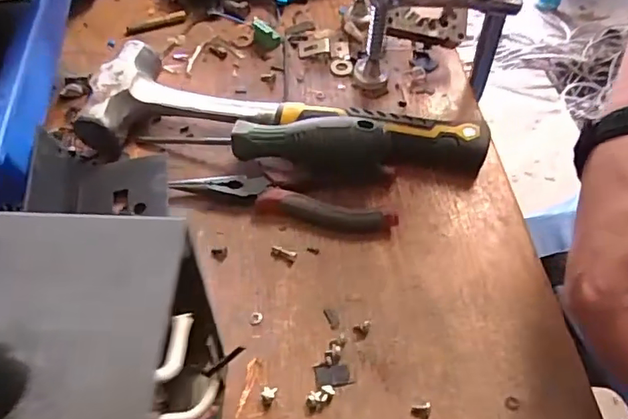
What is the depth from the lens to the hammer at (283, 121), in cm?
38.2
